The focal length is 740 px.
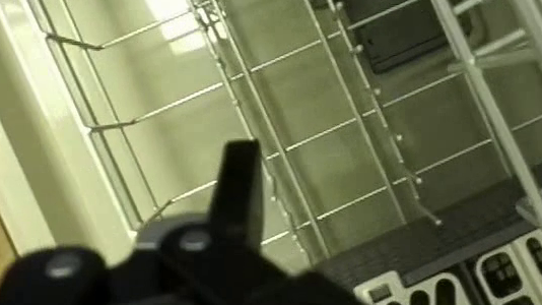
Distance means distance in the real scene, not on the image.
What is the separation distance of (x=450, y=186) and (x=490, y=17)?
14.6cm

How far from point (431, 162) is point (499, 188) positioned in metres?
0.063

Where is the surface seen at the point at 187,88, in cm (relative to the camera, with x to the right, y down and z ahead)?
(-6.8, -5.3, 61.9)

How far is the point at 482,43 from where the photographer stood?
0.608 m

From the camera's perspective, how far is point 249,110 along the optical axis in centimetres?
61.9

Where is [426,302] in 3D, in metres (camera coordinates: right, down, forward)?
(0.089, 0.085, 0.424)

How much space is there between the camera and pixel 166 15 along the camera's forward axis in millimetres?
615

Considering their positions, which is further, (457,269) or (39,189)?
(39,189)

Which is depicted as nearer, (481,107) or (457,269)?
(457,269)

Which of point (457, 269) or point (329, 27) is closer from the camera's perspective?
point (457, 269)

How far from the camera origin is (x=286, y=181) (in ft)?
2.042

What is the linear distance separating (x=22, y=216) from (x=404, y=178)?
31.5 cm

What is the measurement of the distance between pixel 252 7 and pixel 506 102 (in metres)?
0.227

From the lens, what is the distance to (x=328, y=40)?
2.010 feet

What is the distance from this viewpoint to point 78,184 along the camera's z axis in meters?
0.631

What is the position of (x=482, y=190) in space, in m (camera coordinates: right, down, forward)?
(0.172, 0.031, 0.598)

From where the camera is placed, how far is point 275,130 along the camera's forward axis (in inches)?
24.36

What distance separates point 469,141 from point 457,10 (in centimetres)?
11.0

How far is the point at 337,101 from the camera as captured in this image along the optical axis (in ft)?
2.022

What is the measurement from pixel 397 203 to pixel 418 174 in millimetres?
30

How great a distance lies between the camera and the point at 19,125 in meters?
0.632
